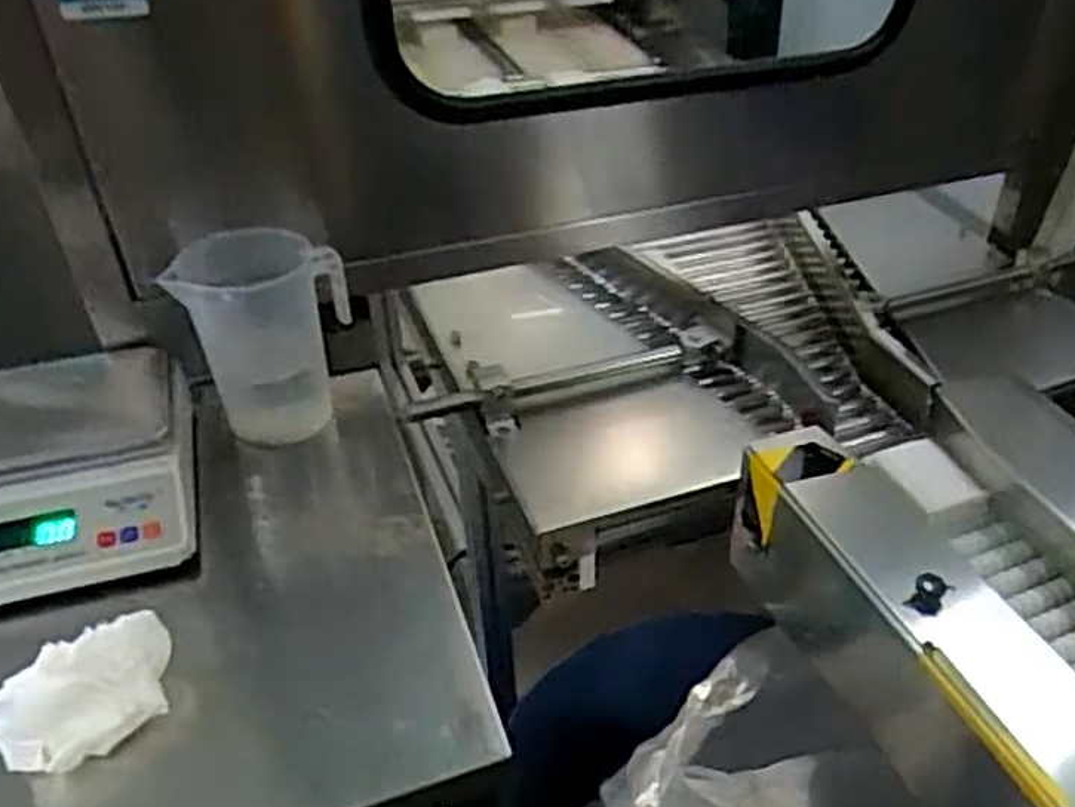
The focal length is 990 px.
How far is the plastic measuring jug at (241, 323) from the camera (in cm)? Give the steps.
Opposite edges: (255, 227), (255, 445)
Actual span ≈ 20.2 cm
Span in pixels = 445 - 227 = 218 px
Depth = focal length × actual span / span in pixels = 990 × 20.2 / 218 = 91.7 cm
